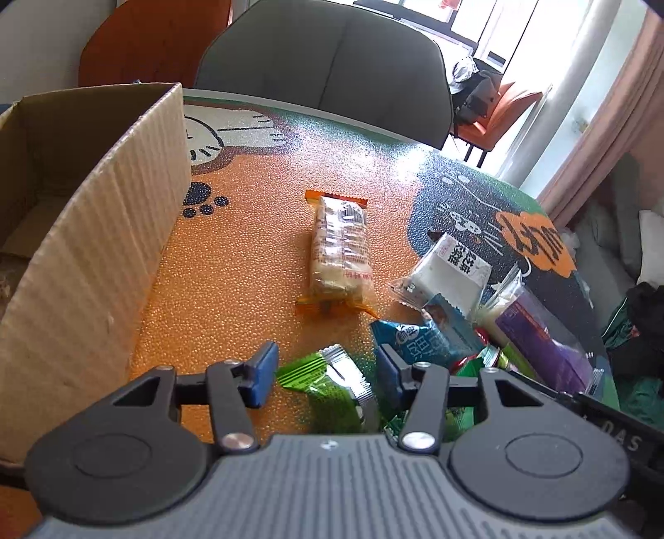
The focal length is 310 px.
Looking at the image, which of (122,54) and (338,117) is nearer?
(338,117)

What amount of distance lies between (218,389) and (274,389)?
0.251ft

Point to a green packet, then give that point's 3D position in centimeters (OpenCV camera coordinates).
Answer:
(327, 385), at (0.0, 4.9, 13.6)

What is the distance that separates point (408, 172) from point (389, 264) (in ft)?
0.494

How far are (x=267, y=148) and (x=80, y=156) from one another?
18.1 centimetres

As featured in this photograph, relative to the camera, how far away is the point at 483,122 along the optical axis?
58.46 inches

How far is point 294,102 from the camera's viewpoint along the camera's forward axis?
20.48 inches

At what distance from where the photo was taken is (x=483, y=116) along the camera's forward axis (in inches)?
56.37

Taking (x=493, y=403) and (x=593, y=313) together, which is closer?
(x=493, y=403)

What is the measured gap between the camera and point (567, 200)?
1334 millimetres

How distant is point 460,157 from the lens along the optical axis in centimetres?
198.9

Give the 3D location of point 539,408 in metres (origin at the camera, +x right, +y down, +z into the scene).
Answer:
(0.056, 0.034, 0.063)

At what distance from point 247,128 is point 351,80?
0.306 metres

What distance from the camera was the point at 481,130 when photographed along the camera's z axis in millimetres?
1457

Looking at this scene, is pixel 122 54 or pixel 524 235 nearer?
pixel 524 235

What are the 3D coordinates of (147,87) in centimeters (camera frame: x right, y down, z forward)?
(-10.6, -11.2, 13.2)

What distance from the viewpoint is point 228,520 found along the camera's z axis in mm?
37

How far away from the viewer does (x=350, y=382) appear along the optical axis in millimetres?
136
